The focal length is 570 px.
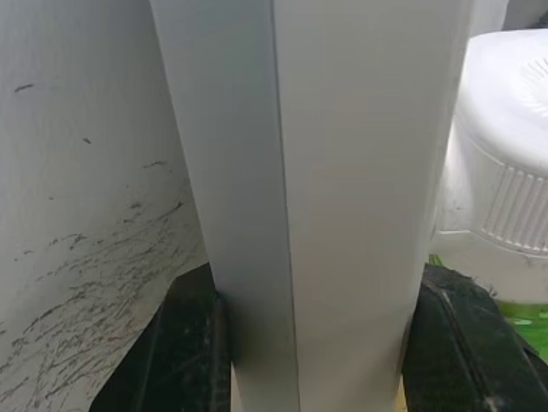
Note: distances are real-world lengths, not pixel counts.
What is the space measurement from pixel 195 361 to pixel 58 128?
0.044m

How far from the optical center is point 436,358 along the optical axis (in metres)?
0.072

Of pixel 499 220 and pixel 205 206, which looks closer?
pixel 205 206

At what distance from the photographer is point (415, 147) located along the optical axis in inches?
2.42

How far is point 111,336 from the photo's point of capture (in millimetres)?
118

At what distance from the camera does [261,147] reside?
0.200 ft

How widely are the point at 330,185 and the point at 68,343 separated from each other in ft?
0.230

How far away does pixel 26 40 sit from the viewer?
7.8 cm

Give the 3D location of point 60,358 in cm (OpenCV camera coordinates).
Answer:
(-4.1, 2.9, 10.7)

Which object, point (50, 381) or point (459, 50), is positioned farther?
point (50, 381)

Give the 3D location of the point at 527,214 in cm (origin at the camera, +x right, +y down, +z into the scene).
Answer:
(4.4, 0.2, 10.0)

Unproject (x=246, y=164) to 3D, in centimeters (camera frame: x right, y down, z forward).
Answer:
(-0.3, -0.5, 6.3)

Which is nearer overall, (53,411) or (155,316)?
(155,316)

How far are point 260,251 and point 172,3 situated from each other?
0.030 meters

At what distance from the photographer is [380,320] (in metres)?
0.077

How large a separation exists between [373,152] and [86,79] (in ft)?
0.165

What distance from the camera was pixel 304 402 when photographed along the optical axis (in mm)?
90

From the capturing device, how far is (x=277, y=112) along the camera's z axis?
0.192 ft

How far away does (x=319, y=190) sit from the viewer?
2.49 inches
